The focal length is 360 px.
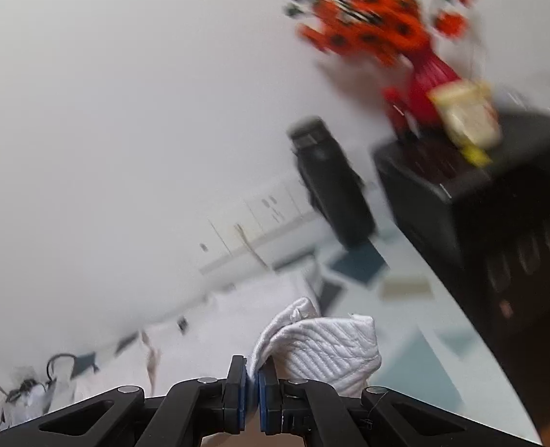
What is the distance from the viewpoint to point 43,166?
69.4 centimetres

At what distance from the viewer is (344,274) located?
646 millimetres

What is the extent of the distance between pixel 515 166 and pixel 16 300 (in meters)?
1.16

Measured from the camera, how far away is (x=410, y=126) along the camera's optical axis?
60.3 centimetres

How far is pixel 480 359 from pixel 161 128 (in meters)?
0.68

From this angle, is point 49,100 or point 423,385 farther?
point 49,100

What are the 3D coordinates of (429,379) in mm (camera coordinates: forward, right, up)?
(375, 188, -179)

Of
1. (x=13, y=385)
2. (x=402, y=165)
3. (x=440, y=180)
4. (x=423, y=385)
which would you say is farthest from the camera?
(x=13, y=385)

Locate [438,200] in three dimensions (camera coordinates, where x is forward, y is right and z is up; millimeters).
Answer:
(449, 218, 35)

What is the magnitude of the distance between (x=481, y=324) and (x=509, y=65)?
0.60 metres

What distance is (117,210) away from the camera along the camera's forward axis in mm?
748

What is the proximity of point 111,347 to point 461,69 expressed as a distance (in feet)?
3.58

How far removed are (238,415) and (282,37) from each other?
2.292ft

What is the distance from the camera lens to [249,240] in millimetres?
792

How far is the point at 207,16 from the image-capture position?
24.33 inches

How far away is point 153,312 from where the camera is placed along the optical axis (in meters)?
0.84

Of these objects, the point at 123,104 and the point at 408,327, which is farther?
the point at 123,104

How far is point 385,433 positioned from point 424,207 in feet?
1.65

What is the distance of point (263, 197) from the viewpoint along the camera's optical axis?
0.76 m

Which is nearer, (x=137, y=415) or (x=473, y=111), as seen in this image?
(x=137, y=415)

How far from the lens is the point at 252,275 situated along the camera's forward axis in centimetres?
82.1

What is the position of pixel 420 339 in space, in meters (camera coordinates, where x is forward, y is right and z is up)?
(0.435, 0.195, -0.148)

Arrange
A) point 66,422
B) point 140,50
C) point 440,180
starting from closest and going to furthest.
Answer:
1. point 66,422
2. point 440,180
3. point 140,50
